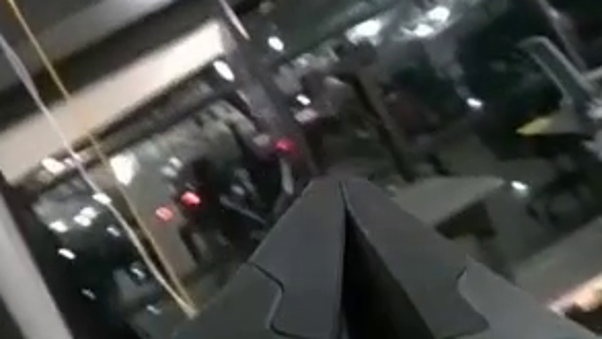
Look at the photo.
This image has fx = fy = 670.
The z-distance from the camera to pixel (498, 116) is 404.9 cm.
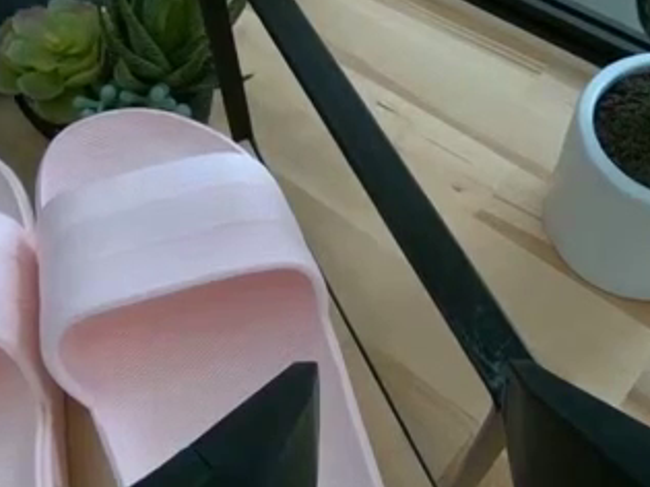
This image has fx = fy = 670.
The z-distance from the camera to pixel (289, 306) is 23.6 cm.
